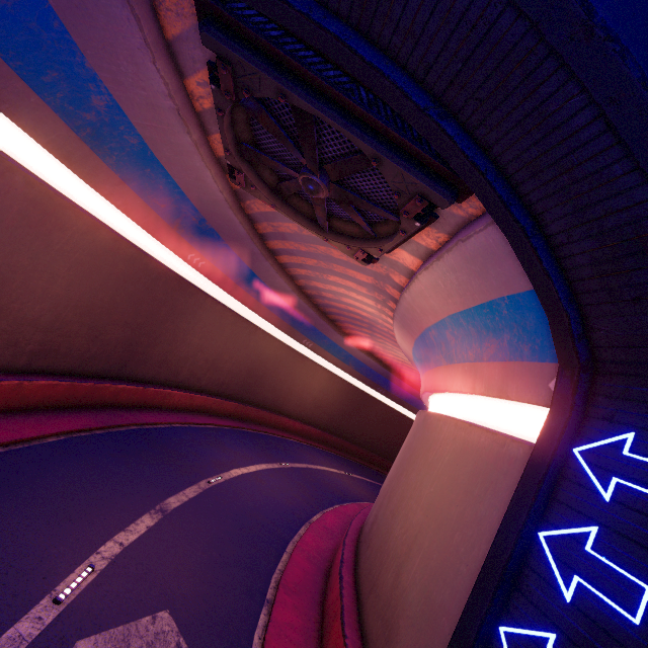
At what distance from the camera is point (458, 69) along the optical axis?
454 centimetres

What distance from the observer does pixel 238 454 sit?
2050cm

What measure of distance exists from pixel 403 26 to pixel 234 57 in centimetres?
298

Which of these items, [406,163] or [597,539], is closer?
[597,539]

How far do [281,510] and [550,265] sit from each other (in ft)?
53.2

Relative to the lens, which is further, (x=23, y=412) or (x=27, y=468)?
(x=23, y=412)

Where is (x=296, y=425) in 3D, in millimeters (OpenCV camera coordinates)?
(-2938, 10737, 34188)

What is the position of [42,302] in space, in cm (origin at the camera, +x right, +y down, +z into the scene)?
(-1004, -77, 1153)

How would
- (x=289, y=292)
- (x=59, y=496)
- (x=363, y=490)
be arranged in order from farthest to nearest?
(x=363, y=490) > (x=289, y=292) > (x=59, y=496)

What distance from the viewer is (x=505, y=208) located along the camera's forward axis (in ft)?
17.4

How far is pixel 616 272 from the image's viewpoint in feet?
15.3

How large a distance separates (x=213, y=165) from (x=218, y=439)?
16.5 metres

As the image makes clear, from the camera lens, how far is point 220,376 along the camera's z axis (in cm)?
2508

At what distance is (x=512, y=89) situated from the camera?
4277 mm

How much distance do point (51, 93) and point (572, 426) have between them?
1315 cm

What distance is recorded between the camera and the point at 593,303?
5145 millimetres

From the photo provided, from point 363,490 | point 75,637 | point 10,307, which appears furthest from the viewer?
point 363,490

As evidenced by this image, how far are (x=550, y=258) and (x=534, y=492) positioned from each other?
3782 mm

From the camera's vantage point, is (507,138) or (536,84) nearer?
(536,84)

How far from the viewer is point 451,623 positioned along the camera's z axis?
20.5 feet

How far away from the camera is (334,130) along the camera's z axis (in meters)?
7.00

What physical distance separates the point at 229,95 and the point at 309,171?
2319mm

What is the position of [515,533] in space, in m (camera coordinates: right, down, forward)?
(3.00, 3.26, 5.06)
